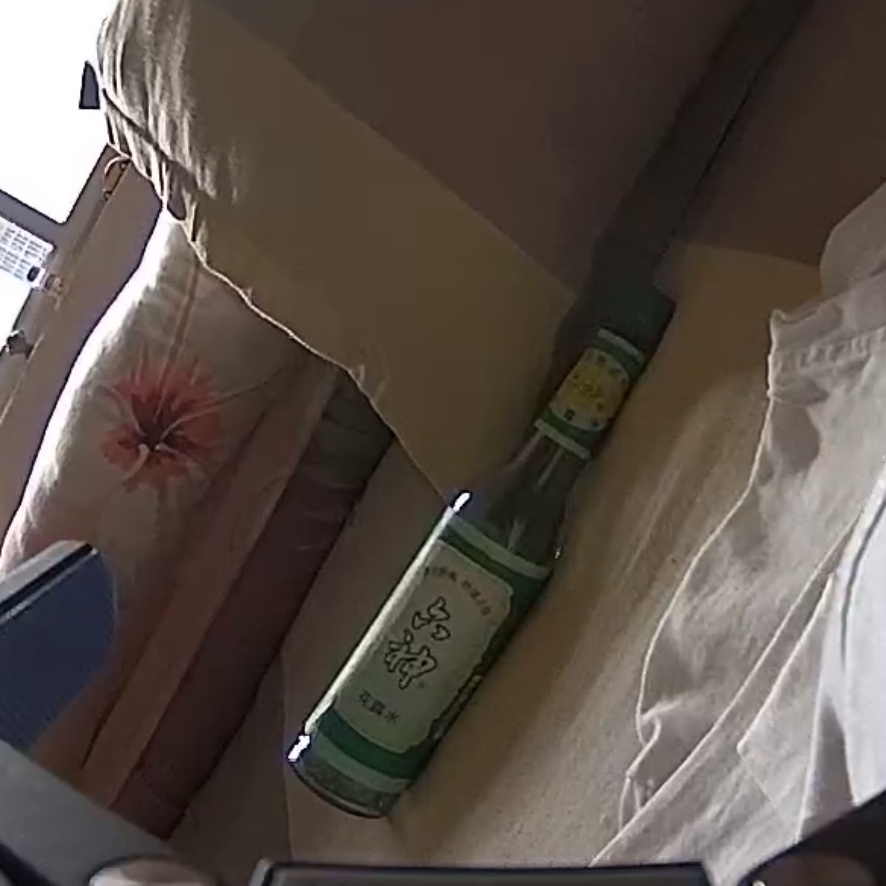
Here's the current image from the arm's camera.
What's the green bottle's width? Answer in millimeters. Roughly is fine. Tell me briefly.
47 mm

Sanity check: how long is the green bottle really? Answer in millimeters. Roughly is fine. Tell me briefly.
242 mm end to end.

